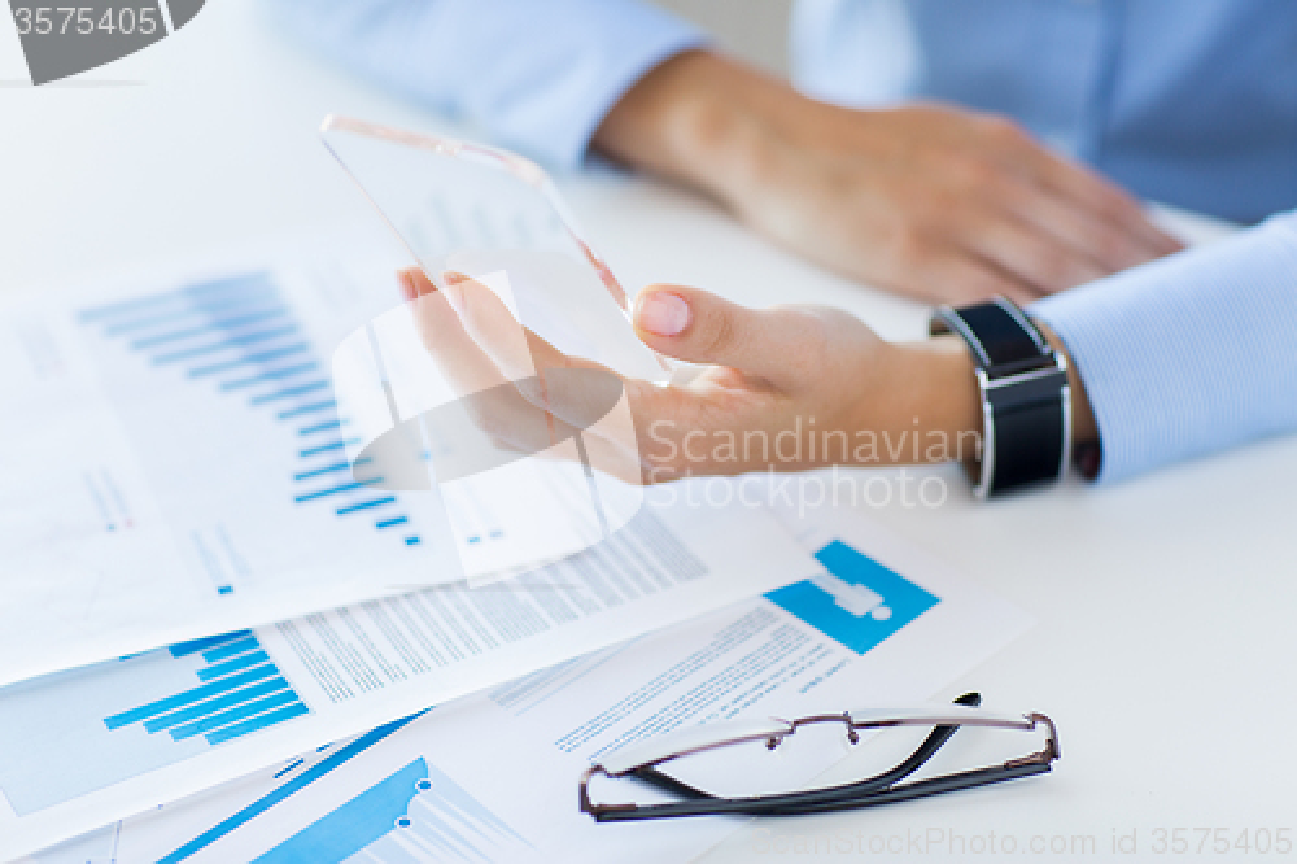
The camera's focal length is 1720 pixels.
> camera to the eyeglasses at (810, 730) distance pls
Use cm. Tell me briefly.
Looks like 46.5 cm.
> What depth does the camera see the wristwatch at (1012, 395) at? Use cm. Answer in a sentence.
The wristwatch at (1012, 395) sits about 56.0 cm away.
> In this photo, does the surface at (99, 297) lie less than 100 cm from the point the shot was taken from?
yes
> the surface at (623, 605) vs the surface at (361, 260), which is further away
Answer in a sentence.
The surface at (361, 260) is more distant.
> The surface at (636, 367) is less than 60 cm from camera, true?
yes
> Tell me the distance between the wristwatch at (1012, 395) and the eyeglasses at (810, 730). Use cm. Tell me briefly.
Around 15.2 cm.
